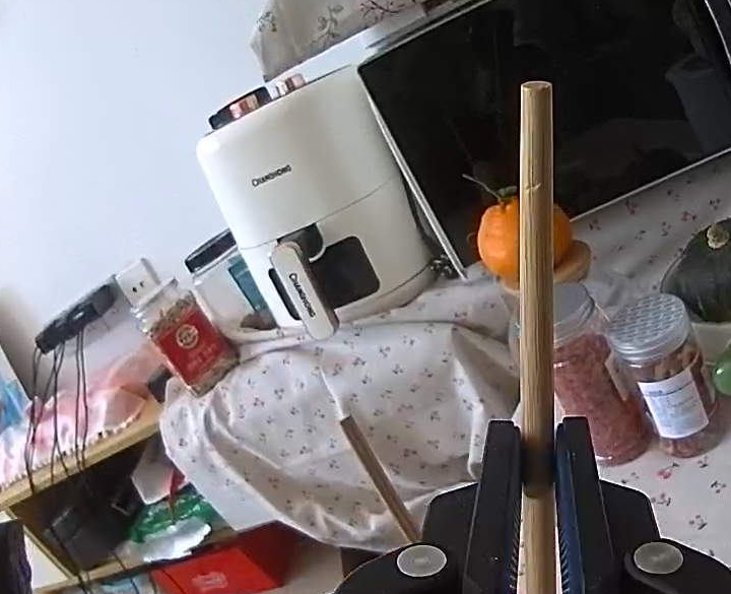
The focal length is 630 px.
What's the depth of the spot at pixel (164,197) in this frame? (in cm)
105.7 centimeters
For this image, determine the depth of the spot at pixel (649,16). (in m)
0.506 meters
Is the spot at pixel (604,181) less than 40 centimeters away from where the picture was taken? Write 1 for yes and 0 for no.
0
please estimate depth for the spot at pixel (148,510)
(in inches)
40.0 inches
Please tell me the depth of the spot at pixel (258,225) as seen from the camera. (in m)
0.740 meters
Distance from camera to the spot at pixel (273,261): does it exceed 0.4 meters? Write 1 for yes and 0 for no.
1
